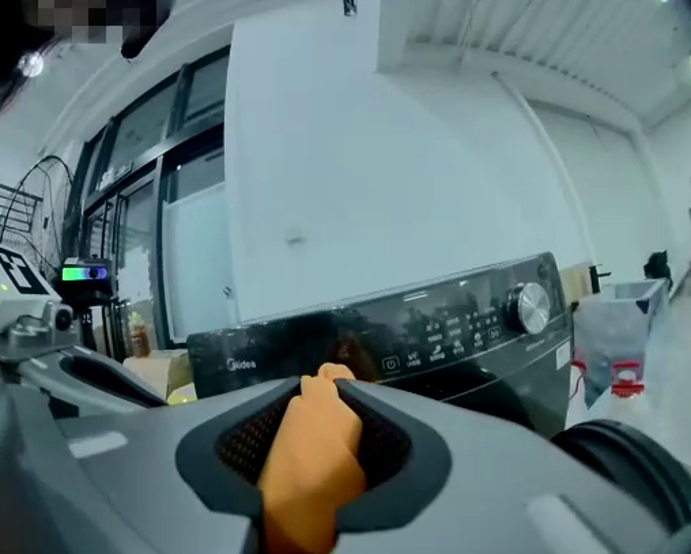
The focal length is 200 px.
What's the depth of the spot at (238, 143) in this frame? I need it in cm. Roughly is fine. Answer in JSON. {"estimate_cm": 108}
Are the camera and the spot at (357, 181) separated by more than 74 centimetres? Answer in JSON. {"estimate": true}
Quick one: depth of the spot at (286, 101)? I need it in cm. Roughly is fine. Answer in JSON. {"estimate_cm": 111}
If you measured straight from the spot at (286, 101) to the spot at (144, 270) with a ruler, what would you get? I need it in cm. Roughly is fine. Answer in JSON. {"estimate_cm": 181}
Depth to the spot at (395, 198), please. I need it in cm. Roughly is fine. Answer in JSON. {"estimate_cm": 103}
Under 200 centimetres from the camera, the spot at (359, 259)? Answer in JSON. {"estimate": true}
